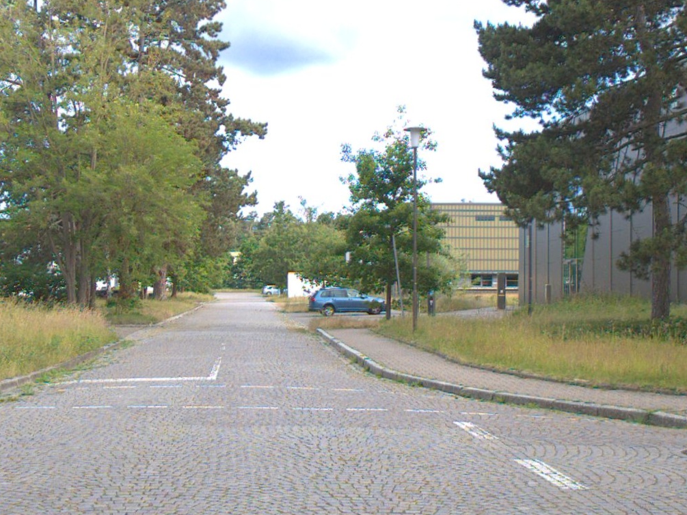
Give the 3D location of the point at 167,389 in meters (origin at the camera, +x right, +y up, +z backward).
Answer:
(-2.57, -1.84, -16.01)

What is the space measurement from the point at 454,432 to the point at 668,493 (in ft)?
11.7

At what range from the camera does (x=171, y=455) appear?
32.2 ft

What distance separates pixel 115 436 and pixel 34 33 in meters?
39.5

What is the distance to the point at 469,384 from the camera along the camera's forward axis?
1793cm

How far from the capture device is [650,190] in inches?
1083

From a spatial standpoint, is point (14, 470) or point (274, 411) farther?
point (274, 411)

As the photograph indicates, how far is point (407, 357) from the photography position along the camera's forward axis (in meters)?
22.6

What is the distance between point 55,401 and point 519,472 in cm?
741

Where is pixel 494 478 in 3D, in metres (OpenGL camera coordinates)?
(1.18, -1.65, -8.76)

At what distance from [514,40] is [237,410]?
22.8m

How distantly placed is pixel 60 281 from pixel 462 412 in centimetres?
3453

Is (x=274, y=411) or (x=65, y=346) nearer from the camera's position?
(x=274, y=411)

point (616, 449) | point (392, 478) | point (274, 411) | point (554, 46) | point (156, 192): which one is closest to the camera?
point (392, 478)

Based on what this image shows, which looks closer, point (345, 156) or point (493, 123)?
point (493, 123)

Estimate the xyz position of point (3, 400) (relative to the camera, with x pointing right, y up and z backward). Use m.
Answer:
(-4.65, -1.86, -14.73)

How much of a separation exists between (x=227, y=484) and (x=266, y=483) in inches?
11.8

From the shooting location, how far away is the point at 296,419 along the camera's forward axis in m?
12.5

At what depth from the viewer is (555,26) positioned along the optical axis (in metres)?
30.1

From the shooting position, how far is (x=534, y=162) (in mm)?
29910

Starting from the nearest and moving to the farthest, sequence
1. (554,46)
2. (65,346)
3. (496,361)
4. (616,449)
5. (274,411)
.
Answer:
1. (616,449)
2. (274,411)
3. (496,361)
4. (65,346)
5. (554,46)

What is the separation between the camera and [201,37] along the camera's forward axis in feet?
197

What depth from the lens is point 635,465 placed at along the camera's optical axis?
9.65 m
